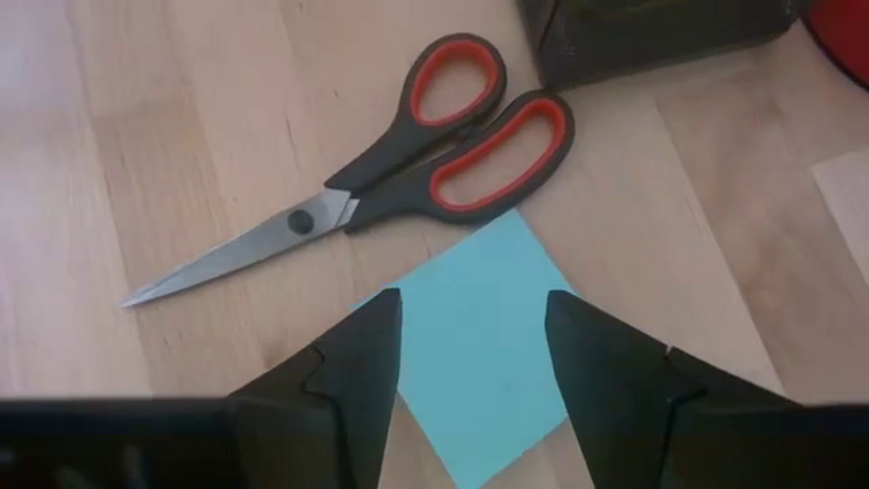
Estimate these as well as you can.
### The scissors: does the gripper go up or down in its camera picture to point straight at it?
up

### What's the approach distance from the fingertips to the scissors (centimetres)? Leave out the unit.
7.9

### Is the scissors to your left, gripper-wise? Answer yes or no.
Yes

